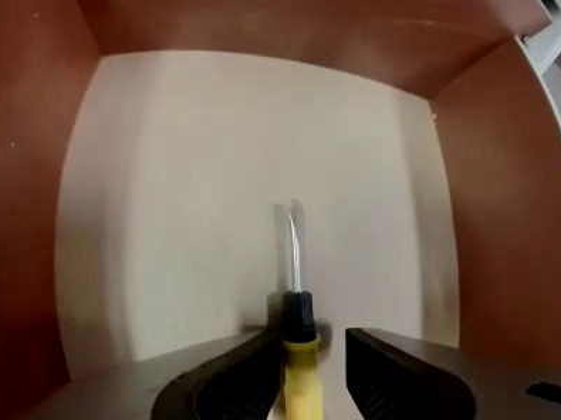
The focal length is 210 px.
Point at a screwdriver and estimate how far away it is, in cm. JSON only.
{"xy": [304, 398], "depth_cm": 9.5}
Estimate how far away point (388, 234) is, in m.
0.132
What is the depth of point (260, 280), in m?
0.107
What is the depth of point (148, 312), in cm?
9.0
